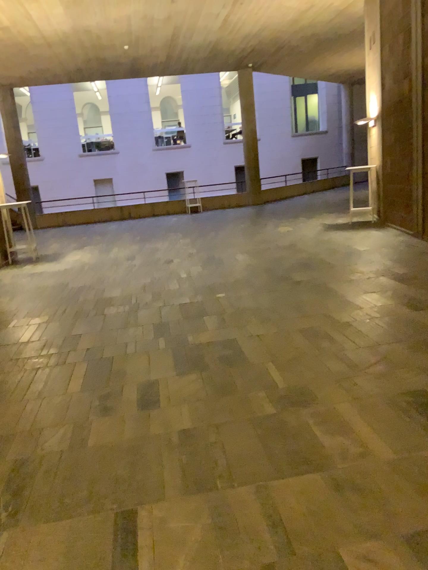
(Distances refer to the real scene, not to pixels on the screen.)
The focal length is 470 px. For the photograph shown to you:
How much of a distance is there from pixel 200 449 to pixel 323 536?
2.77ft

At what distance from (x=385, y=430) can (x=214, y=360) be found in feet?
4.93

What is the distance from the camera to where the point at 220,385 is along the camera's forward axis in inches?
130

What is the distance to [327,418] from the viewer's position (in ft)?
8.93

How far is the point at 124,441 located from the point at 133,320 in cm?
227

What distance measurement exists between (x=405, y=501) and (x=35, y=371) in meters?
2.91

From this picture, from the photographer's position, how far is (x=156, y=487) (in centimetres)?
228

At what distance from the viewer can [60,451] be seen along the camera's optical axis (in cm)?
266

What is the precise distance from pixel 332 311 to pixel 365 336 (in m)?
0.66

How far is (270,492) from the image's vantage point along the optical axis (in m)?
2.16

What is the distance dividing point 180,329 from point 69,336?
43.6 inches

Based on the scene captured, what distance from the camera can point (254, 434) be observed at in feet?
8.69

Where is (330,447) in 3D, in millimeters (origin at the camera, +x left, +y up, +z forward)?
(-603, -872, 2447)

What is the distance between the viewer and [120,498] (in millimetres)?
2215

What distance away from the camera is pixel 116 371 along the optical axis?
12.1ft

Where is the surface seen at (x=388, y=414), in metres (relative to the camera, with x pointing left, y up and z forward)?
(-1.00, -0.77, 2.70)

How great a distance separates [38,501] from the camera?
2268 millimetres

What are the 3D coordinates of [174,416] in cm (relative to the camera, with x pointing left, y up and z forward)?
(24, -85, 293)
